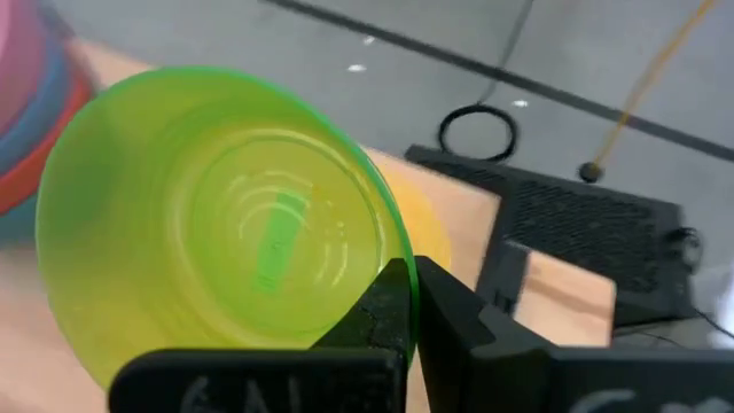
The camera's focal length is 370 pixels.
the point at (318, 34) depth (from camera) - 1.643 metres
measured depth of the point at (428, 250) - 0.228 metres
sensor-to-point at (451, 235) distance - 0.278 metres
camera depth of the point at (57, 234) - 0.125 metres
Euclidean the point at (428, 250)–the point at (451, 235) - 0.056 metres
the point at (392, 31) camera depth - 1.675 metres
